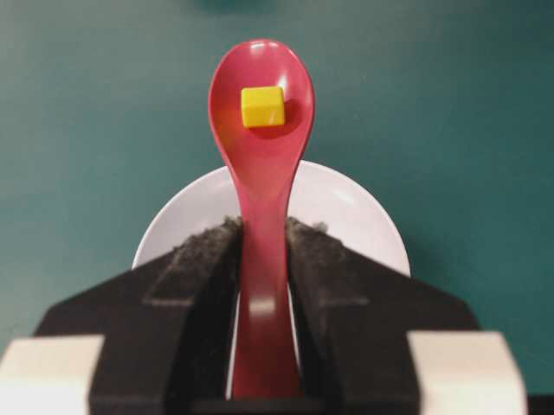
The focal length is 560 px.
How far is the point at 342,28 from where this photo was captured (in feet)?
1.596

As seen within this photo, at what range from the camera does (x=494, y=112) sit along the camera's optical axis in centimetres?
43.0

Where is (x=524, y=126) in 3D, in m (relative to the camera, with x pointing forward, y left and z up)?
(0.422, -0.188, 0.067)

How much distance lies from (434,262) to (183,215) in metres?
0.167

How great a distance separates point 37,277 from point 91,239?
0.144 feet

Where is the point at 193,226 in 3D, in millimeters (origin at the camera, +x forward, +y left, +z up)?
(343, 49, -7)

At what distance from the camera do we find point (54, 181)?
429mm

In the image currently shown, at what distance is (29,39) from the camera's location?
50.9cm

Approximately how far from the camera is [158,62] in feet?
1.583

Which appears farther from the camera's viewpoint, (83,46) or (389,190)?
(83,46)

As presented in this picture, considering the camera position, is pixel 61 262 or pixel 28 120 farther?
pixel 28 120

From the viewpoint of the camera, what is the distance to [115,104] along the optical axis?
46.2cm

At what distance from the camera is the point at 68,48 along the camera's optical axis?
0.499m

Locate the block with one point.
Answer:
(263, 107)

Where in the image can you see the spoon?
(261, 172)

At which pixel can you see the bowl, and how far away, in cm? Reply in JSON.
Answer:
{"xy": [347, 212], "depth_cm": 33.7}

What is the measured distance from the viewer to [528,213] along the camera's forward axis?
38.5 cm

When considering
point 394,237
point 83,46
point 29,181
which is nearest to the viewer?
point 394,237

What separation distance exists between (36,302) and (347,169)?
236mm

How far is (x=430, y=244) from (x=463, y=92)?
0.139 m
